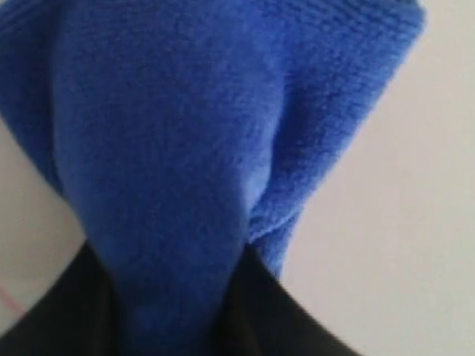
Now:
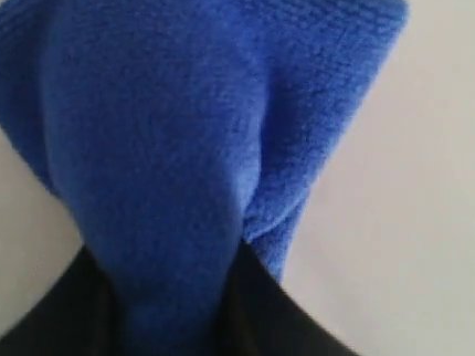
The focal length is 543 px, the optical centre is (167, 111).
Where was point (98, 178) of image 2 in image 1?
moved
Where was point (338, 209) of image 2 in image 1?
hidden
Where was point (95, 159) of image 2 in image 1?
moved
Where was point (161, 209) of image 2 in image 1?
moved
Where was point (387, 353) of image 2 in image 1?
out of view
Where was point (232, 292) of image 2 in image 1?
on the gripper
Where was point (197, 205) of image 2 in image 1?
moved
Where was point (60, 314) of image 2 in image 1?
on the gripper
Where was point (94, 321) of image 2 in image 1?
on the gripper
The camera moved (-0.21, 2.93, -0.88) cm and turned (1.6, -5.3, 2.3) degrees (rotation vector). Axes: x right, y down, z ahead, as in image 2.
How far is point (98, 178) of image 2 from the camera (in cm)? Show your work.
Match in image 1: it moved, so can't triangulate
Depth ≈ 8.6 cm
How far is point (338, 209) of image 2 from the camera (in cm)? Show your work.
Match in image 1: hidden, so can't triangulate
Depth ≈ 12.8 cm
